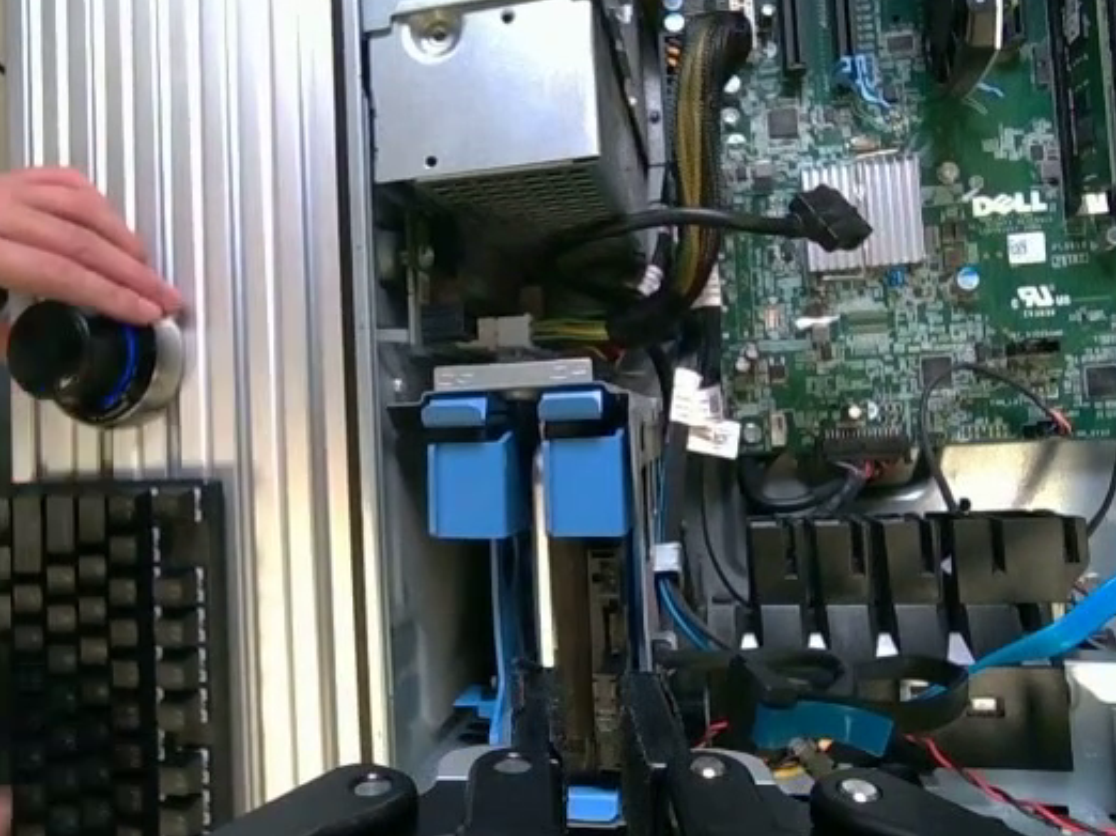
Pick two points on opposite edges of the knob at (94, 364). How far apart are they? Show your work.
Actual size ≈ 5.7 cm
Edges: (85, 424), (102, 314)
Apparent size = √((102 - 85)² + (424 - 314)²) = 111 px
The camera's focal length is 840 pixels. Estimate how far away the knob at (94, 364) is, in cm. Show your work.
Depth = focal length × actual size / apparent size = 840 × 5.7 / 111 = 43.1 cm
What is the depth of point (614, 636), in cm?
22.7
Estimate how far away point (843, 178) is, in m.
0.337
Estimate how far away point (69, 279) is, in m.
0.377
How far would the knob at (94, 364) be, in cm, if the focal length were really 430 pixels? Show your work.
Depth = focal length × actual size / apparent size = 430 × 5.7 / 111 = 22.1 cm
